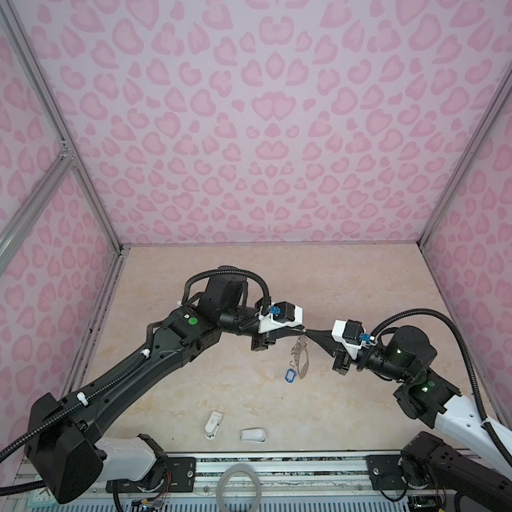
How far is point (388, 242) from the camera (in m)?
1.245
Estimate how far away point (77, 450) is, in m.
0.387
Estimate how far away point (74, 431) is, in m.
0.397
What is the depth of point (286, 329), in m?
0.625
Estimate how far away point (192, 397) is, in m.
0.871
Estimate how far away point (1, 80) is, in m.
0.714
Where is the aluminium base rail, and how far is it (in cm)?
(307, 481), 74.3 cm
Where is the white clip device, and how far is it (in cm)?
(212, 426), 78.4 cm
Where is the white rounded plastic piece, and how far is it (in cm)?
(251, 435), 78.6 cm
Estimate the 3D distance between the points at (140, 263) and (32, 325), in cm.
42.5
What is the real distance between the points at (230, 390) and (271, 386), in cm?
11.5
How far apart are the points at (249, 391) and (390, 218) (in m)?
0.792
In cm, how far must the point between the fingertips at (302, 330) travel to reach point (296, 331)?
2.8
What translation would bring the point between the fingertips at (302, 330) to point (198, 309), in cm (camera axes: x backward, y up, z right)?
8.0, 5.3, -20.1
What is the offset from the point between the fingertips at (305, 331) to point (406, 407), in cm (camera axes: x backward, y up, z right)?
9.9, -11.7, 16.4
